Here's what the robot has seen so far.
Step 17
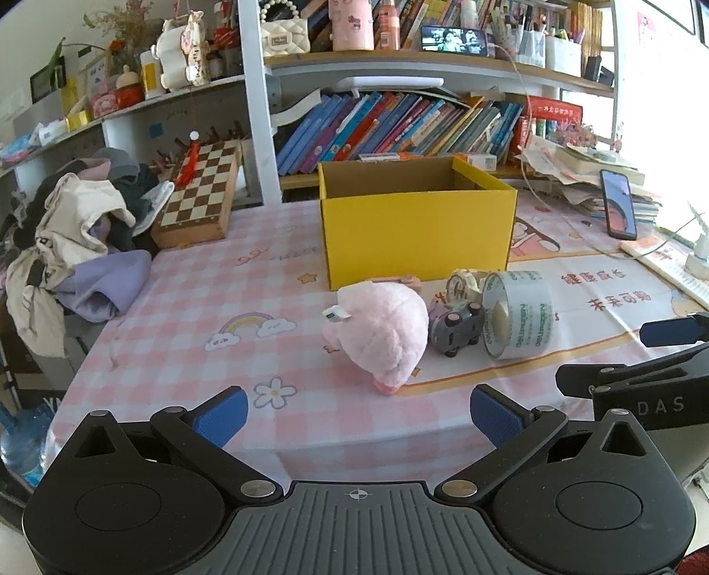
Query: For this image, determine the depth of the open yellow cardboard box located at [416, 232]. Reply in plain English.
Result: Looking through the camera, the open yellow cardboard box located at [416, 232] is about 15.4 inches away.
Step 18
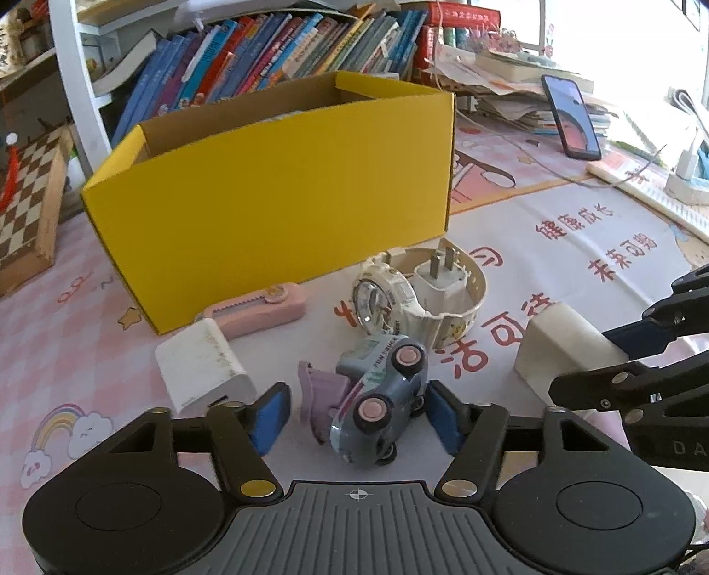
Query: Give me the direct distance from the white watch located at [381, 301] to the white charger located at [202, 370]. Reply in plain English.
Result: The white watch located at [381, 301] and the white charger located at [202, 370] are 3.9 inches apart.
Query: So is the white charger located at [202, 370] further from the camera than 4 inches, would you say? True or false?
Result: True
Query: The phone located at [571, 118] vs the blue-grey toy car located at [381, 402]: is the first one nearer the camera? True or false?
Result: False
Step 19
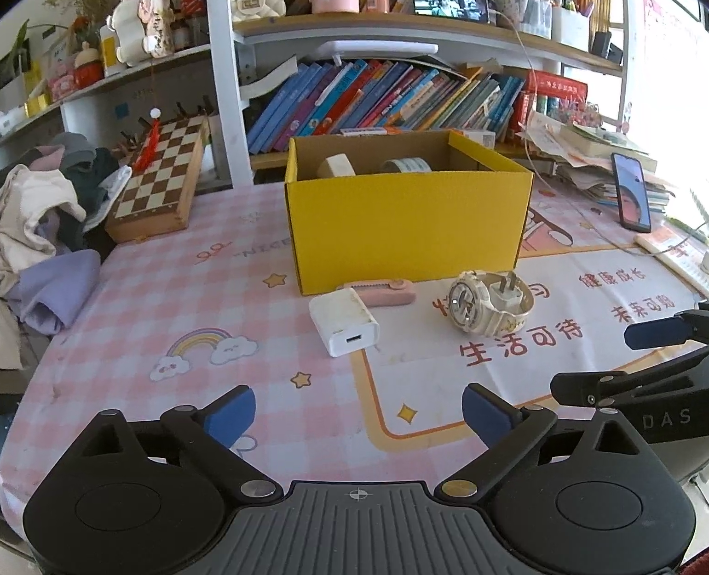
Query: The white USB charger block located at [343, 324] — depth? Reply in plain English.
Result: The estimated depth of the white USB charger block located at [343, 324] from the camera is 10.5 inches.
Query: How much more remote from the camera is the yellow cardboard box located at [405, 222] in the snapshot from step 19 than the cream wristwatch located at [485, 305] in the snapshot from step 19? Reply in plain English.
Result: The difference in camera distance, the yellow cardboard box located at [405, 222] in the snapshot from step 19 minus the cream wristwatch located at [485, 305] in the snapshot from step 19, is 1.8 inches.
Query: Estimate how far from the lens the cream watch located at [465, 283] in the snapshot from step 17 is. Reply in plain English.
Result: The camera depth at the cream watch located at [465, 283] in the snapshot from step 17 is 13.6 inches.
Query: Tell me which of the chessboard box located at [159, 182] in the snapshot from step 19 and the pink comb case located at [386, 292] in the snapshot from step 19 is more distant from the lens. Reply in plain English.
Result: Looking at the chessboard box located at [159, 182] in the snapshot from step 19 and the pink comb case located at [386, 292] in the snapshot from step 19, the one further back is the chessboard box.
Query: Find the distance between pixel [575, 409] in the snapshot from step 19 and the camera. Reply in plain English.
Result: The camera sees pixel [575, 409] in the snapshot from step 19 at a depth of 8.3 inches.
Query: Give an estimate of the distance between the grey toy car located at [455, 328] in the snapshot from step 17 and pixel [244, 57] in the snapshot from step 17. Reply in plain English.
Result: Straight-line distance, the grey toy car located at [455, 328] in the snapshot from step 17 to pixel [244, 57] in the snapshot from step 17: 25.4 inches.
